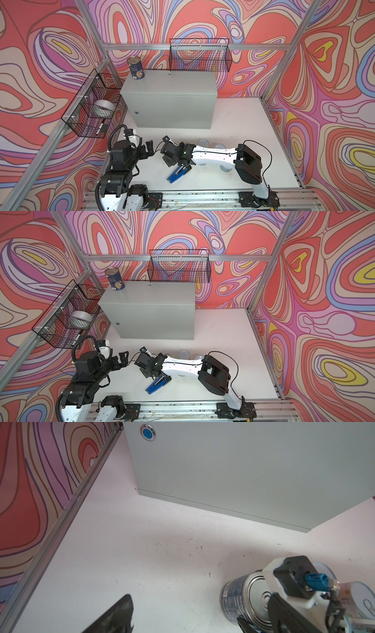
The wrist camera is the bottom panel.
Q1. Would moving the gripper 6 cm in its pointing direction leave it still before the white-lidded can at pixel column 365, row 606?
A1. Yes.

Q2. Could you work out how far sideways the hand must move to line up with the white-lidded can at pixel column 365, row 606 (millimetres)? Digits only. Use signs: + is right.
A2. +371

